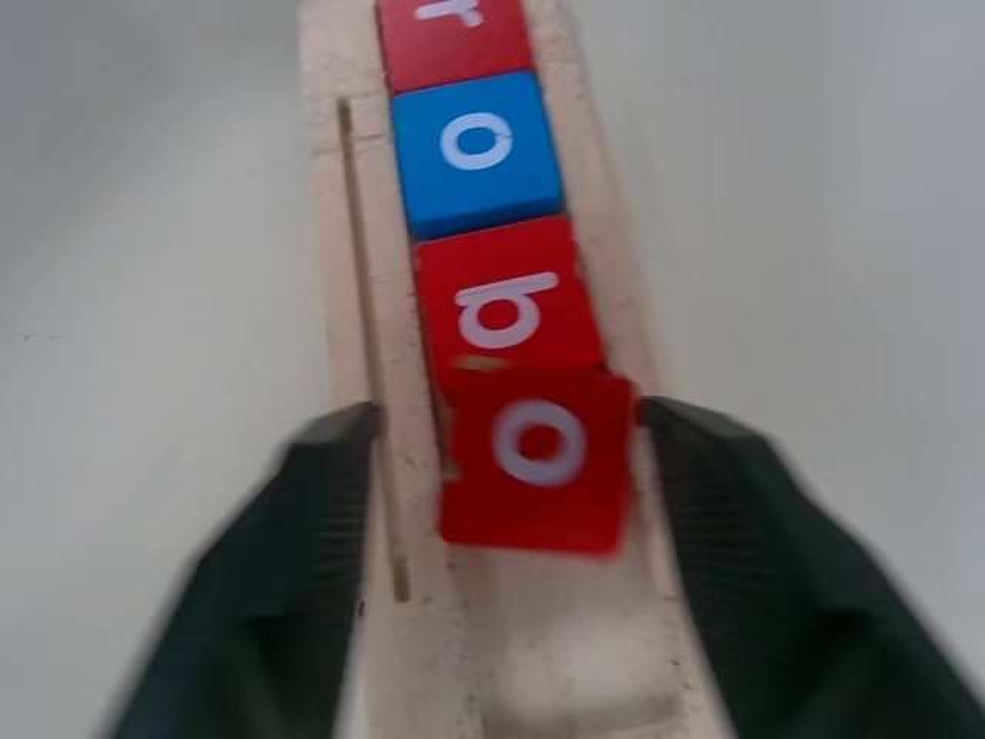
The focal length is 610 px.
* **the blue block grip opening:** 3.2 cm.
